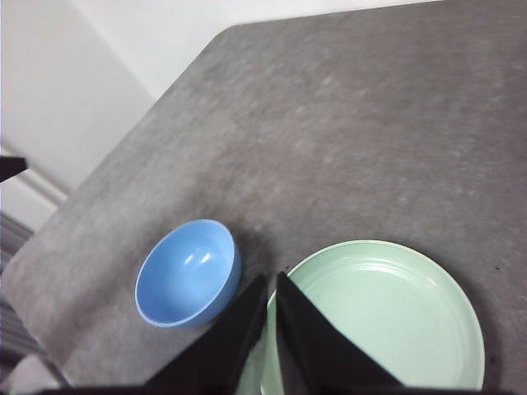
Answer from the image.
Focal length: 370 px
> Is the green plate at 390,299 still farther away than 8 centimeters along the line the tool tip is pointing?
Yes.
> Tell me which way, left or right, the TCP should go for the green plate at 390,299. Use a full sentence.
Relative to the end effector, the green plate at 390,299 falls on the right.
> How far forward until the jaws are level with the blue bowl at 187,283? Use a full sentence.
Looking down the gripper's axis, the fingertips are behind the blue bowl at 187,283 by 30.8 centimeters.
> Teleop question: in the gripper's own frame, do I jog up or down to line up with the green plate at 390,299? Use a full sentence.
In the end effector's frame, the vertical direction toward the green plate at 390,299 is down.
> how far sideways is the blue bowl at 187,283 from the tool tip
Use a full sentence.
The arm's lateral step to align the jaws with the blue bowl at 187,283 is 10.8 centimeters left.
